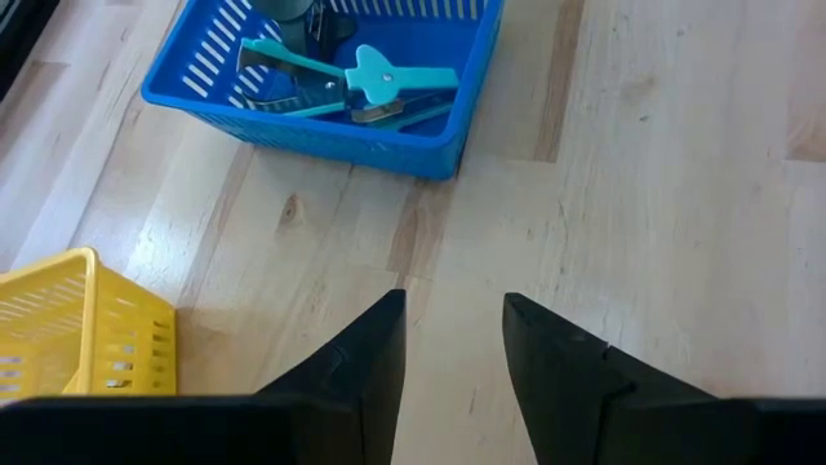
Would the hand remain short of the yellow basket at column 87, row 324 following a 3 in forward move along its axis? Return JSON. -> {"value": false}
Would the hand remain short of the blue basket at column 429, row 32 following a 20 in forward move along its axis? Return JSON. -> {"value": false}
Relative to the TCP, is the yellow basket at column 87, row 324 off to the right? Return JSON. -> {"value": false}
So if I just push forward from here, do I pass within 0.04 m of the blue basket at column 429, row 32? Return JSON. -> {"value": false}
